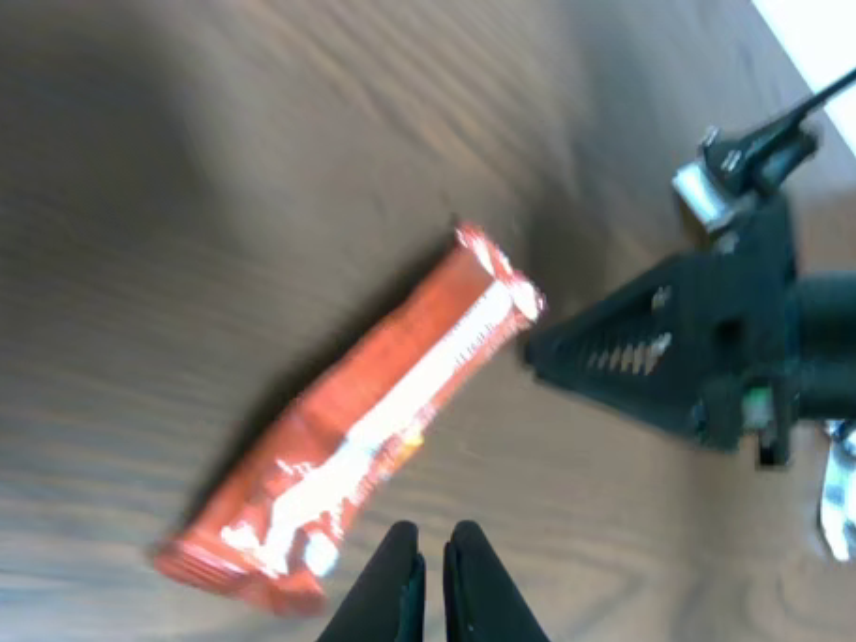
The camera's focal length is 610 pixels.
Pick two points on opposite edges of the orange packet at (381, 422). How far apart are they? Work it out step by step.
Actual span ≈ 16.3 cm
Opposite edges: (227, 594), (516, 273)
Span in pixels = sqrt((516 - 227)^2 + (594 - 273)^2) = 432 px
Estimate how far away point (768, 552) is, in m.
0.482
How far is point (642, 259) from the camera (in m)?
0.387
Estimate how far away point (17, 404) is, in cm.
15.9
